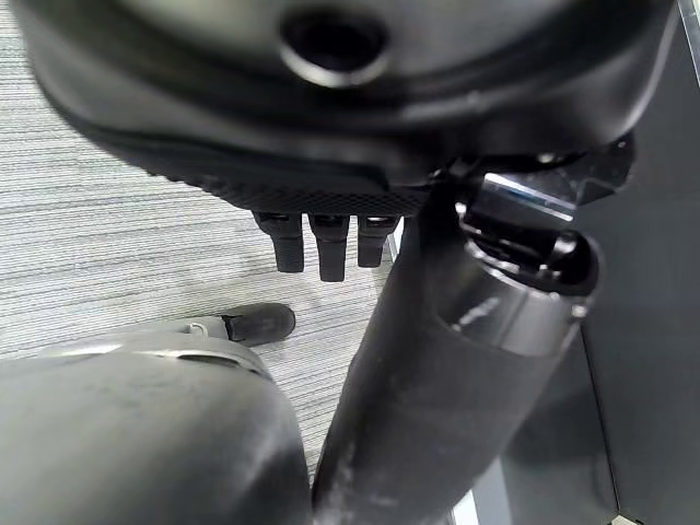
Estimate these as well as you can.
Input: Not the pixel distance, the real one: how far is point column 556, row 149 from point column 323, row 349, in cm?
Output: 60.3 cm.
Input: How far would I have to move to get from point column 396, row 164 to point column 184, row 372 in a straight line, in cm?
Output: 10.2 cm.
Input: Report the depth value at point column 463, row 431. Measure in cm.
Output: 7.9 cm.
Input: Report the point-to-point distance between point column 48, row 149 and point column 609, row 47. Measure in cm.
Output: 67.9 cm.
Input: Which one is closer to the lens, point column 609, row 47 or point column 323, row 349, in this image?
Output: Point column 609, row 47.
Input: Compute the depth of point column 396, row 164 in camera coordinates. Measure in cm.
Output: 6.0 cm.
